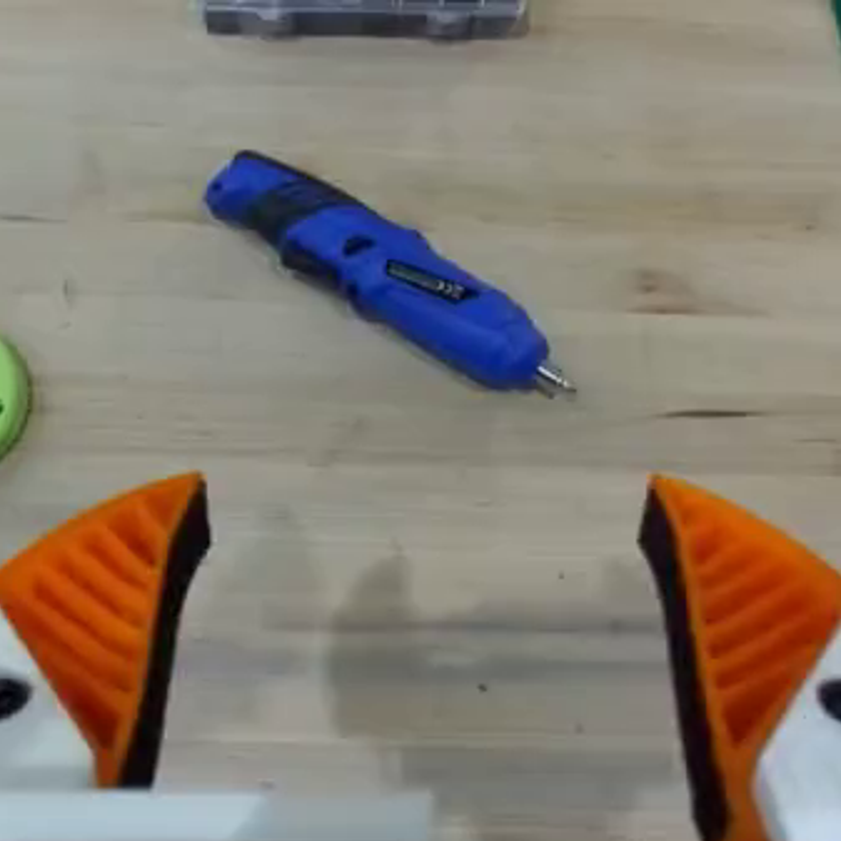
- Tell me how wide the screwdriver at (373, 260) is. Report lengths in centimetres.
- Roughly 5.2 cm
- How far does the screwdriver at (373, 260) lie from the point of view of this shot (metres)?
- Roughly 0.480 m
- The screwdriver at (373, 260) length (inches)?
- Roughly 8.7 in
